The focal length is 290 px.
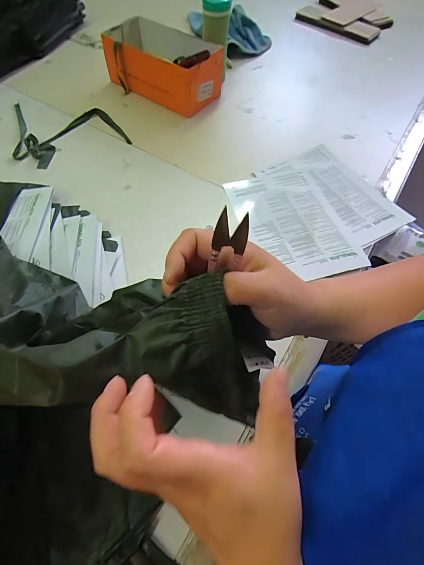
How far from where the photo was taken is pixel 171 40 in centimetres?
78.0

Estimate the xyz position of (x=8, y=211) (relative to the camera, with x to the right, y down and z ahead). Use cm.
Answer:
(-41.0, -14.2, 57.2)

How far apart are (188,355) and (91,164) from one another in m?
0.645

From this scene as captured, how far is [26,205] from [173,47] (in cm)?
58.8

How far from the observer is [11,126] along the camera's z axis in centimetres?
73.0

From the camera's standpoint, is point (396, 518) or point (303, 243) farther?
point (303, 243)

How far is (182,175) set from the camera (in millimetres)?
665

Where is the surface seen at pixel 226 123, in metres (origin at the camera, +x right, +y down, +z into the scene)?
(0.039, -0.445, 0.835)

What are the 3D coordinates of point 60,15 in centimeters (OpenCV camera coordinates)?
(-46.1, -80.7, 88.3)

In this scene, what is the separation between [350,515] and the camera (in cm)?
15.3

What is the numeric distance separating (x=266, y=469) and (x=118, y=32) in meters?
1.007

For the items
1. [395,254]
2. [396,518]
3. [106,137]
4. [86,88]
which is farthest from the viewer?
[395,254]

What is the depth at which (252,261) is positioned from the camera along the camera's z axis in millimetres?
209

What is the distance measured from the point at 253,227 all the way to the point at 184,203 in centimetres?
15.6

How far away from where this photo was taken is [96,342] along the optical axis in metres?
0.209

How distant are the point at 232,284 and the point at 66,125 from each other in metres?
0.777

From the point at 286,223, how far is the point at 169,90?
1.511 feet

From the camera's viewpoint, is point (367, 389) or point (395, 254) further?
point (395, 254)

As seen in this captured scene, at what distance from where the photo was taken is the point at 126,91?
0.817 metres

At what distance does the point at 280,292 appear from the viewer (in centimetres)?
19.5

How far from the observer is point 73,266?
0.524m

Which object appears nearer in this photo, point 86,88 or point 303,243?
point 303,243

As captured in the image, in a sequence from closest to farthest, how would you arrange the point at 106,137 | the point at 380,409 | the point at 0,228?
the point at 380,409, the point at 0,228, the point at 106,137
